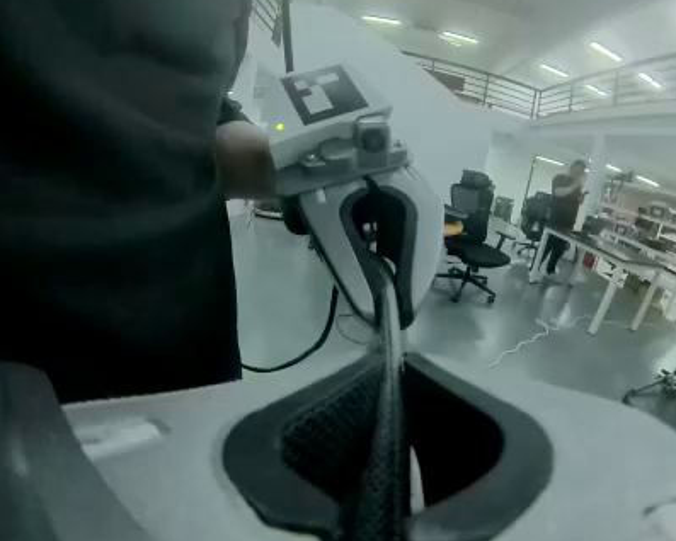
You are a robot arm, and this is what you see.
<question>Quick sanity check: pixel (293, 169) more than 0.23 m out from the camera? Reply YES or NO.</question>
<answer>NO</answer>
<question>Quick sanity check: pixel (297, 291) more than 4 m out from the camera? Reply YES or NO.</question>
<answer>NO</answer>
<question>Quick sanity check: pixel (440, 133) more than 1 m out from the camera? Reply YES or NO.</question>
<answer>YES</answer>
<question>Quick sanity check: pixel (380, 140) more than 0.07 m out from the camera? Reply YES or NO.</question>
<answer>YES</answer>
